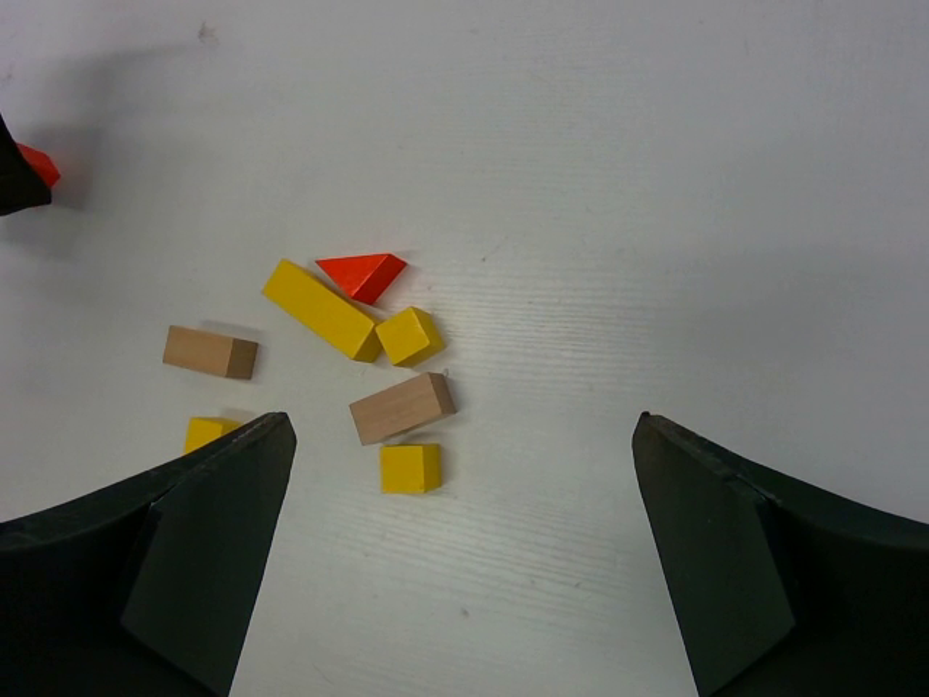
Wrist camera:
- Which of the gripper's sides, left or right, faces away from the long yellow block located at column 292, row 286 from the wrist camera's view?
- right
- What sign is the long yellow block located at column 292, row 286's horizontal offset from centre if rightward counts as positive, negative or positive?
- negative
